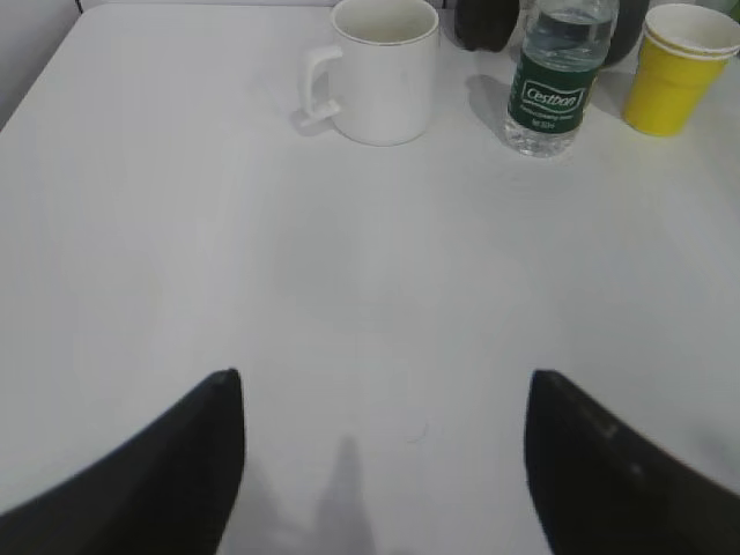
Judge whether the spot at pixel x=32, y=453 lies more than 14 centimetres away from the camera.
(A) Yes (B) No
A
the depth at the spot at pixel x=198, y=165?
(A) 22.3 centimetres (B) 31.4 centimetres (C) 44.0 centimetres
C
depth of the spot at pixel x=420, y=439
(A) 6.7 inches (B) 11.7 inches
B
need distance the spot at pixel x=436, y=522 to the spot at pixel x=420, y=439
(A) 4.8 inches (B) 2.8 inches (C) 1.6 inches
C
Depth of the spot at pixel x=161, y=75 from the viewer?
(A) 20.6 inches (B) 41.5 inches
A
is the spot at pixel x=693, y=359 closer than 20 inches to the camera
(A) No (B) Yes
B
